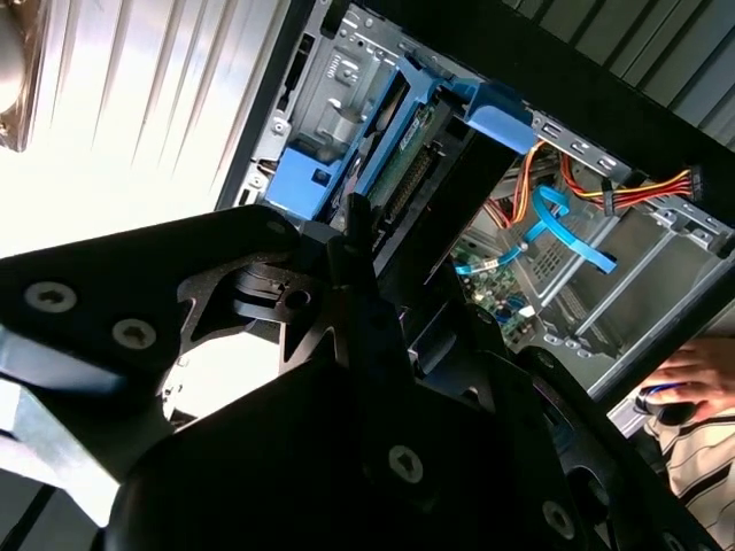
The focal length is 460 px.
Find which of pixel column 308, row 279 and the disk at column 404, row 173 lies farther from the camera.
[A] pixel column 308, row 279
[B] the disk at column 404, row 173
B
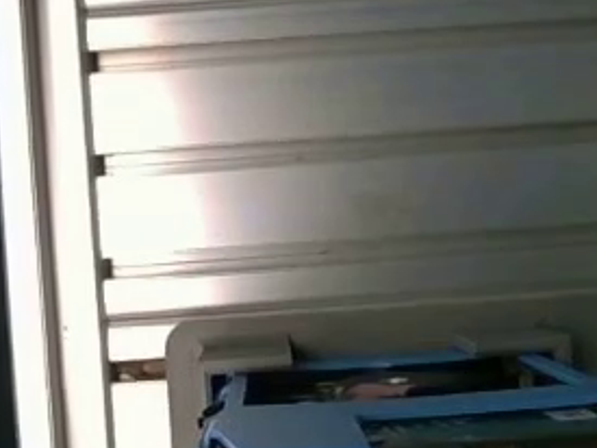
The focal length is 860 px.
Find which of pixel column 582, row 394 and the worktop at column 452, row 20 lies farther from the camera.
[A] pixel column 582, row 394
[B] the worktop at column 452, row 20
B
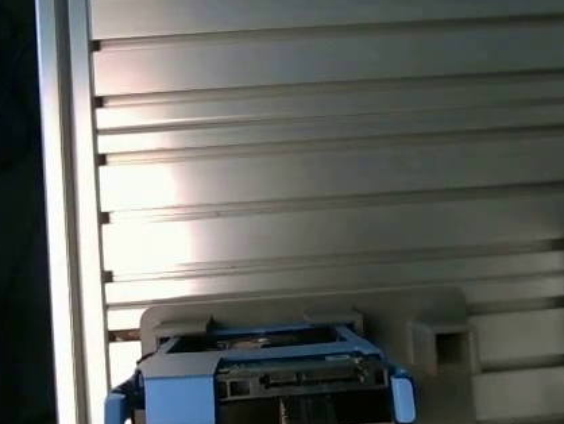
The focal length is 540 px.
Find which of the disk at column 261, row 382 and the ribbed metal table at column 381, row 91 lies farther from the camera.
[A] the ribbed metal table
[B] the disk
A
